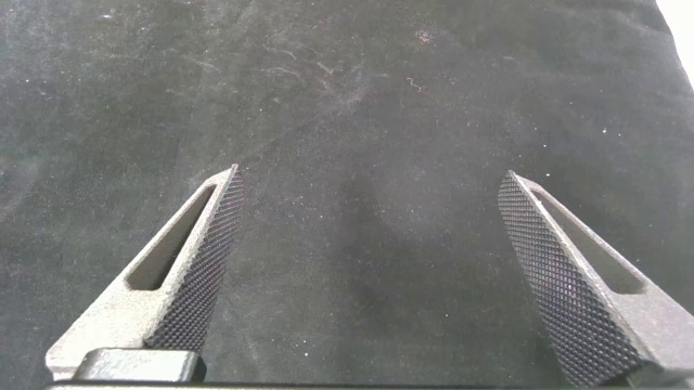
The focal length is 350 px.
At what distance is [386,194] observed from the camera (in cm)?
21.2

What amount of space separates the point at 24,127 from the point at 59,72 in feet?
0.149

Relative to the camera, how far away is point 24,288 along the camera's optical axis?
184 mm

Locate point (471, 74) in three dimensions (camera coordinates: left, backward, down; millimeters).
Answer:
(-90, -250, -89)

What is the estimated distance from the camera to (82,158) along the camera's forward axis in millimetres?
214

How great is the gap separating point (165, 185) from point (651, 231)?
290mm

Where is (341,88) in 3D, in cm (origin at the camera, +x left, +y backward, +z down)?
(0.2, -24.2, -7.6)

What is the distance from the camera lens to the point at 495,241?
0.202 m

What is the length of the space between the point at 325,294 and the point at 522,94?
7.50 inches

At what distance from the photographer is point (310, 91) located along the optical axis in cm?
24.1

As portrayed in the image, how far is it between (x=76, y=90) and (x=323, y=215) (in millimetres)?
188

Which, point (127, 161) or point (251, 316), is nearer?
point (251, 316)

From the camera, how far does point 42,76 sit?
237mm

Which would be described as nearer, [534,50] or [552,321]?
[552,321]

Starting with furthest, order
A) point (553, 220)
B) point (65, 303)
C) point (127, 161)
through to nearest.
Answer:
point (127, 161)
point (65, 303)
point (553, 220)

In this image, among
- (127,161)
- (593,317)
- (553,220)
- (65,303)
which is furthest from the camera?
(127,161)

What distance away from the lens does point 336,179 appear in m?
0.215

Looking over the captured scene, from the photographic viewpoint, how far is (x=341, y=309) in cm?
18.5

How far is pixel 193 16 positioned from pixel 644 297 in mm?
304

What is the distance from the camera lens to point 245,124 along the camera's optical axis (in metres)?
0.228

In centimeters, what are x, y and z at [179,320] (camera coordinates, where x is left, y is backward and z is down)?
(3.9, -8.4, 2.9)

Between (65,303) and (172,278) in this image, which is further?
(65,303)

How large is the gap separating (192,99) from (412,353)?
8.14 inches
